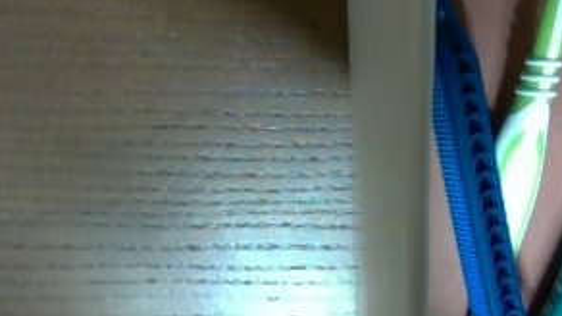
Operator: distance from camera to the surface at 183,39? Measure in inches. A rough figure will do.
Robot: 6 in
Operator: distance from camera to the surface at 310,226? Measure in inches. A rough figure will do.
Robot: 6 in
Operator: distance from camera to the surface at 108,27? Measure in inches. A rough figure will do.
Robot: 6 in
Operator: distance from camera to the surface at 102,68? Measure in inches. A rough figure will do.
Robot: 6 in
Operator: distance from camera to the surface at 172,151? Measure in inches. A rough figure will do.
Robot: 6 in
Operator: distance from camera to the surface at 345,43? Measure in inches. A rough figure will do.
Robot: 6 in
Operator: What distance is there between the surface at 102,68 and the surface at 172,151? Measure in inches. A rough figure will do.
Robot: 1 in
